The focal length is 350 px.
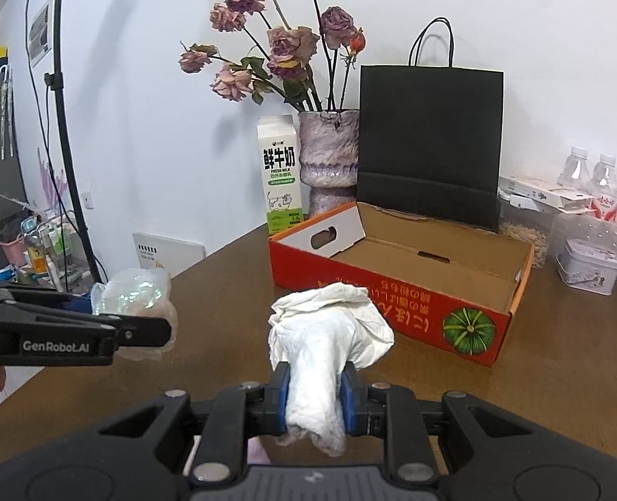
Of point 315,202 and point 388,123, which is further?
point 315,202

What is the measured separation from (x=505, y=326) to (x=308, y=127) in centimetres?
47.7

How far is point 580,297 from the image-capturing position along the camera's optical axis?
1.385ft

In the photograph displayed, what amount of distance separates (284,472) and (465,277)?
0.507 m

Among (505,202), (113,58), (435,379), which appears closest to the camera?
(435,379)

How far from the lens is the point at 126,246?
1324mm

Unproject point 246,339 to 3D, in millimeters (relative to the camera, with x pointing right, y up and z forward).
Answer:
(-72, -102, 388)

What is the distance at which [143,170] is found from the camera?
109.4cm

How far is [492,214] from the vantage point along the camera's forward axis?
509 millimetres

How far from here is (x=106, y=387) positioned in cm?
31.3

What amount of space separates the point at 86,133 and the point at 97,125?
12.4 centimetres

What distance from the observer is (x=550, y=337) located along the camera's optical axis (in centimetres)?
34.7

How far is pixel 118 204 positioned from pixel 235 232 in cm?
63.3

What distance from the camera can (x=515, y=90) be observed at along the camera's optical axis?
0.506 m

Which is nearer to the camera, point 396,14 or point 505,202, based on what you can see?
point 505,202

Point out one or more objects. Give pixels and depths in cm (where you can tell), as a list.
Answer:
- crumpled white cloth (329, 335): 13.4 cm
- red box (393, 319)
- light stand (63, 130): 63.7 cm

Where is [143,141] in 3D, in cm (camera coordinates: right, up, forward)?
(-55.3, 38.1, 104.1)

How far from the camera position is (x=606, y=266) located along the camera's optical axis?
0.410m
